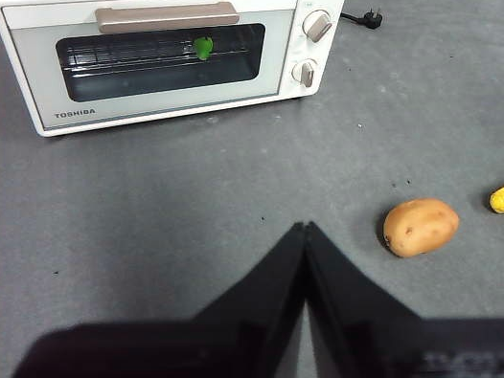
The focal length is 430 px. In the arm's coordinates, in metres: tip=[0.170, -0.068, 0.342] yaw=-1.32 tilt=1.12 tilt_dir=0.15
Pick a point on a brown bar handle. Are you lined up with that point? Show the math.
Brown bar handle: at (164, 18)
Where the gripper would land if lowered vertically: below the picture
Offset right in the picture ≈ -0.111 m
Offset up in the picture ≈ 0.312 m
Picture right, in the arm's axes = (cos(yaw), sin(yaw)) = (cos(-1.32), sin(-1.32)) = (0.248, -0.969)
Picture up, in the arm's axes = (-sin(yaw), cos(yaw)) = (0.969, 0.248)
Move = offset right * picture right + offset up * picture up = -0.111 * (0.248, -0.969) + 0.312 * (0.969, 0.248) = (0.275, 0.185) m
New position = tip + move = (0.170, -0.068) + (0.275, 0.185) = (0.445, 0.117) m
Distance to move = sqrt(0.275^2 + 0.185^2) = 0.331 m
Lined up (within 0.02 m)? 0.331 >= 0.02, so no
